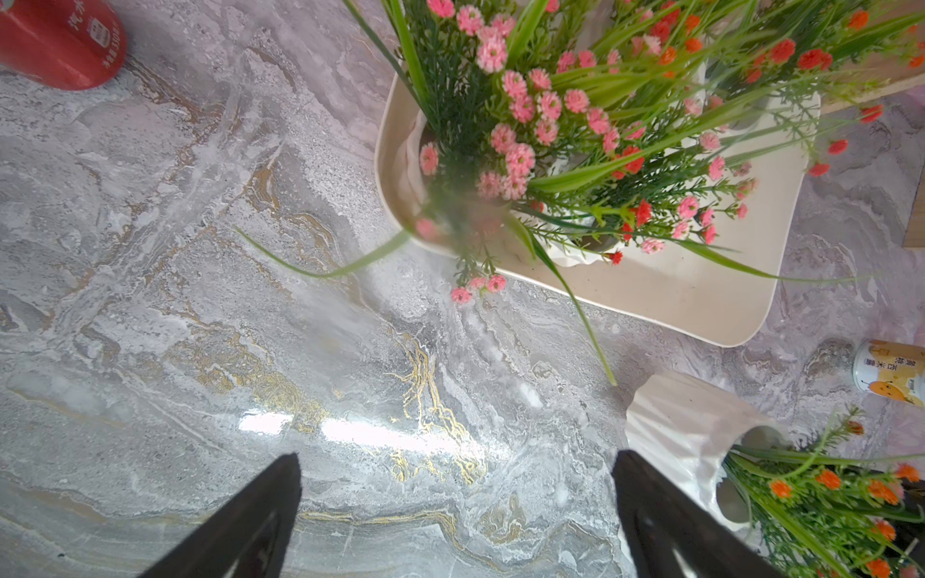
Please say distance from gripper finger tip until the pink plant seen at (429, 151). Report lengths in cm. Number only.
10.9
